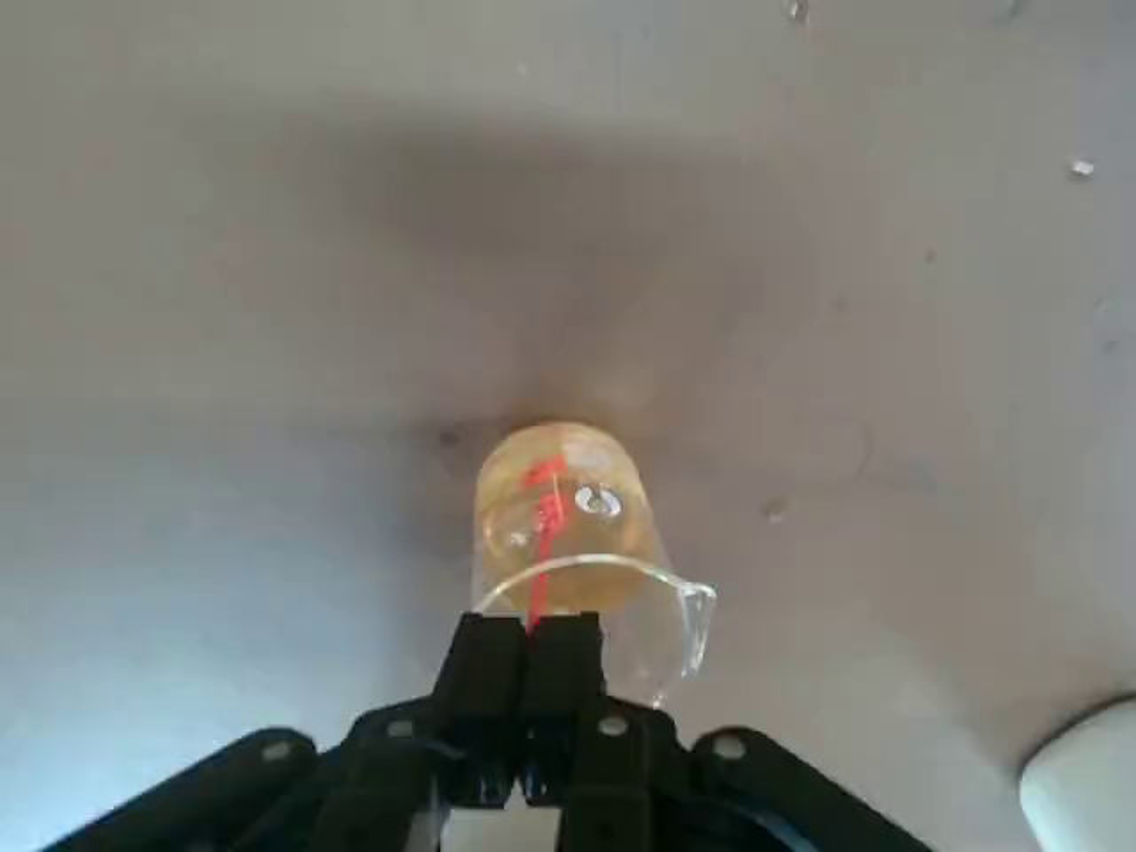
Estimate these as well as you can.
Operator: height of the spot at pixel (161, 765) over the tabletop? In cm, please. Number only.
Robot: 0.0
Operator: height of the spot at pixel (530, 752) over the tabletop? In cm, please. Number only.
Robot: 17.6
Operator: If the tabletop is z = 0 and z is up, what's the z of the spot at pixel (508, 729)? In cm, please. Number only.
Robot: 17.5
